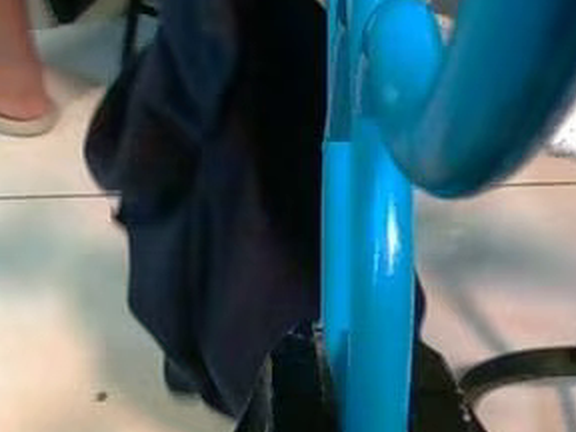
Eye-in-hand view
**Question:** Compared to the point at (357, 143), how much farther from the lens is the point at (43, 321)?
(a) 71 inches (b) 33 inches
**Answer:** b

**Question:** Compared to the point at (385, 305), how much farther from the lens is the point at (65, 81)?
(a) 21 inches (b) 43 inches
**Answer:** b

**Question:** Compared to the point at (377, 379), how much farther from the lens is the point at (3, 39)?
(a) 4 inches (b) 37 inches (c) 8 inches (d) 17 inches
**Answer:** b

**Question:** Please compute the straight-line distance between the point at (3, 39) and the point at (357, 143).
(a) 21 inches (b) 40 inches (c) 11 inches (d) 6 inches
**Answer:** b

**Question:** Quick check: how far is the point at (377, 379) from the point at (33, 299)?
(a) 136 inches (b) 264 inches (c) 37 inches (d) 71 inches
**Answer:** c

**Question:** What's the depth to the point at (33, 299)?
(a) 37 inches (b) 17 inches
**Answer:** a

